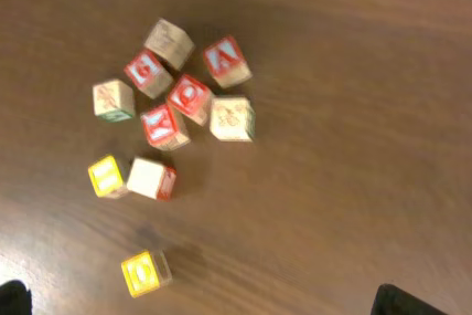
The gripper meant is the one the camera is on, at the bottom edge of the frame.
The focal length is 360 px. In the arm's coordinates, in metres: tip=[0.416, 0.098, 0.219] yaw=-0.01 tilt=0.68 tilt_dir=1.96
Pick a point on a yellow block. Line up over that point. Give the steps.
Yellow block: at (138, 265)
Going straight down, the gripper lands at: (279, 258)
Error right in the image ~ -0.120 m
Error up in the image ~ -0.008 m
Image right, in the arm's axes = (cos(yaw), sin(yaw)) = (cos(-0.01), sin(-0.01)) = (1.000, -0.010)
Image up, in the arm's axes = (-sin(yaw), cos(yaw)) = (0.010, 1.000)
Move = error right * image right + error up * image up = -0.120 * (1.000, -0.010) + (-0.008) * (0.010, 1.000) = (-0.120, -0.007) m
Goal = tip + move = (0.416, 0.098) + (-0.120, -0.007) = (0.296, 0.091) m
Length of the move = sqrt((-0.120)**2 + (-0.007)**2) = 0.120 m
Lined up before moving (within 0.02 m)? 0.120 >= 0.02, so no
